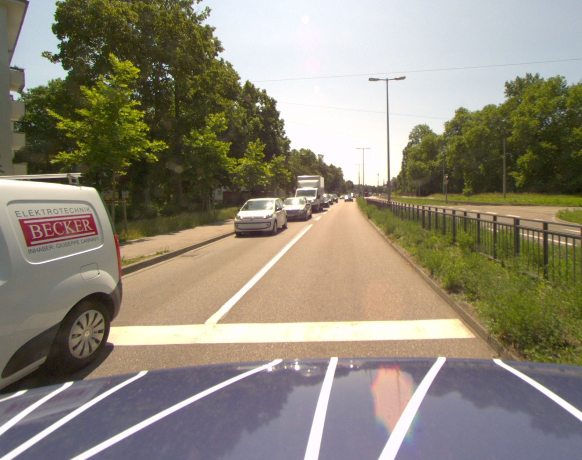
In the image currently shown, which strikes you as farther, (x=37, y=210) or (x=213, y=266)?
(x=213, y=266)

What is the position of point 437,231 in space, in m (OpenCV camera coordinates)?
(4.78, 0.07, 9.69)

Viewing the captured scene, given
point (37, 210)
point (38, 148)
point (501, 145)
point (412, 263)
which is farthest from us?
point (38, 148)

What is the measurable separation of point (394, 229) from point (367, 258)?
113 inches

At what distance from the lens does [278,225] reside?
1354cm

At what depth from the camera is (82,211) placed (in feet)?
11.7

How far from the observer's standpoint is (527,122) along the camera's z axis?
5333 cm

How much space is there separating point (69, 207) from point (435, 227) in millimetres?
8404

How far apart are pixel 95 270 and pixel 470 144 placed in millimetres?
78135

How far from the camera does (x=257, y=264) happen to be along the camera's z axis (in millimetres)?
8265

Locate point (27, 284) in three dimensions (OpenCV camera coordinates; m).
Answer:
(-2.01, 0.40, 2.85)

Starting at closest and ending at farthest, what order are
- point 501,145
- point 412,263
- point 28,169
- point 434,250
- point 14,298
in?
point 14,298 < point 412,263 < point 434,250 < point 28,169 < point 501,145

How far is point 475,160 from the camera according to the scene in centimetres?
6695

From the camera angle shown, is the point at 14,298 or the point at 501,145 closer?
the point at 14,298

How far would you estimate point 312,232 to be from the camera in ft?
45.7

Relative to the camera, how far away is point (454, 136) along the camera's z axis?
70.3m

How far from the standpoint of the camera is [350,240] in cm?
1106

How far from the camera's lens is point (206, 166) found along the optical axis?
1886 centimetres

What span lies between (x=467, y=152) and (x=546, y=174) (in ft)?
57.0

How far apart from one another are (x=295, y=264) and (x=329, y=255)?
4.11ft

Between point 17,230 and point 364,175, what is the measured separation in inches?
1931

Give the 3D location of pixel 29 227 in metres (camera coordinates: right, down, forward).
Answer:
(-2.12, -0.05, 2.98)

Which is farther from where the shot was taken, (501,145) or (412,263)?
(501,145)
